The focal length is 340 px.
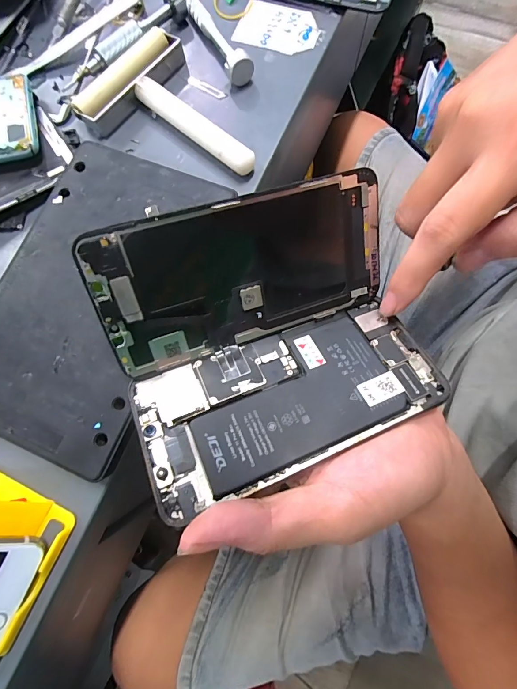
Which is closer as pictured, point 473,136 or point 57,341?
point 473,136

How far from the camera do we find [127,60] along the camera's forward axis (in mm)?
229

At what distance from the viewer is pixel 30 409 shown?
7.17 inches

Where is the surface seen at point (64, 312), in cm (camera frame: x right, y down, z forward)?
(-11.0, -1.8, 19.3)

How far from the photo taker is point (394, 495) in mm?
148

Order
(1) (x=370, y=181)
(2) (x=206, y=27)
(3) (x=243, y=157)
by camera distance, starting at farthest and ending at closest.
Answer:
(2) (x=206, y=27)
(3) (x=243, y=157)
(1) (x=370, y=181)

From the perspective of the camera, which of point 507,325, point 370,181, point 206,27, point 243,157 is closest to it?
point 370,181

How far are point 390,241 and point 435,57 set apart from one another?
2.034ft

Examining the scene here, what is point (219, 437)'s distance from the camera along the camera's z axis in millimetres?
163

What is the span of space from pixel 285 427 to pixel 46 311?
149 millimetres

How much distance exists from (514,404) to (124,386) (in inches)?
11.59

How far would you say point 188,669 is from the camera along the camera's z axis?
337 millimetres

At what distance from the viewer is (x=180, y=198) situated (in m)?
0.202

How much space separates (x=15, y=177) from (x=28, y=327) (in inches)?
4.23

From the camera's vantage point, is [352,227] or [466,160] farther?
[352,227]

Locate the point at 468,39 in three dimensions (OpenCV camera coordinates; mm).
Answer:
(690, -1001, 1100)

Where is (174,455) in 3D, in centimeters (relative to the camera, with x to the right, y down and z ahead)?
(-3.9, 5.2, 16.1)

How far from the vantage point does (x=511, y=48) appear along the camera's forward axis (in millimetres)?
152

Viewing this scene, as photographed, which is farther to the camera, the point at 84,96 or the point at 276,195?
the point at 84,96

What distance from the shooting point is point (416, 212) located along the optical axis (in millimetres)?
181

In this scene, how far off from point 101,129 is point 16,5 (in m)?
0.128

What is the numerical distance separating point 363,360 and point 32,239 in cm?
20.7

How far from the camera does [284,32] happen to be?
24.2 centimetres
